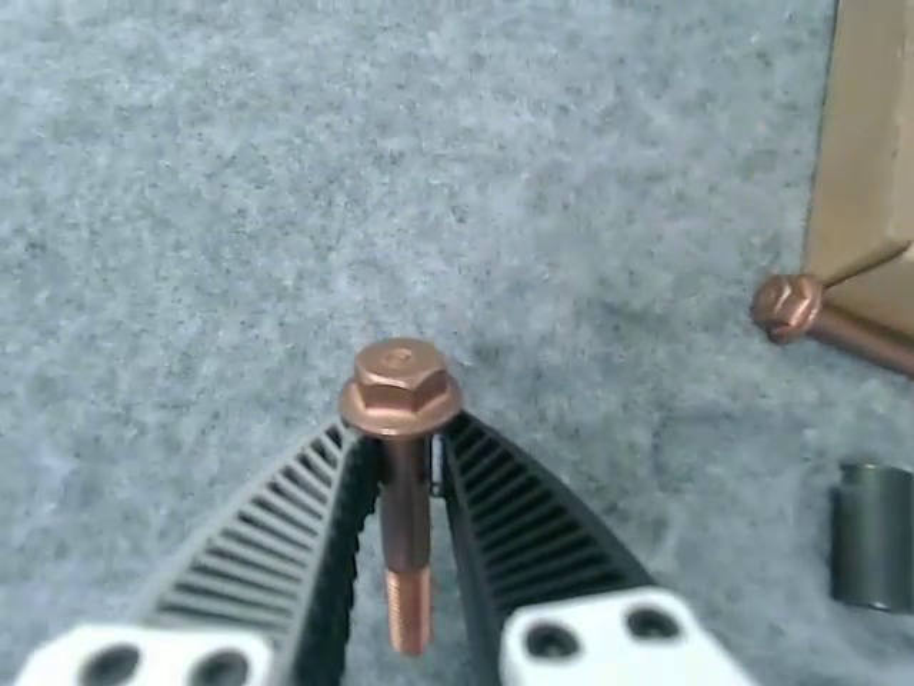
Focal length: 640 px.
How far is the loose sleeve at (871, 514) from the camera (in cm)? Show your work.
True size ≈ 3.4 cm
Endpoints: (871, 463), (871, 608)
Apparent size = 608 − 463 = 145 px
Distance = focal length × true size / apparent size = 640 × 3.4 / 145 = 15.0 cm
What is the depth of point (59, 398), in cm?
16.2
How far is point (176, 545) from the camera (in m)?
0.152
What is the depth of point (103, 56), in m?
0.198
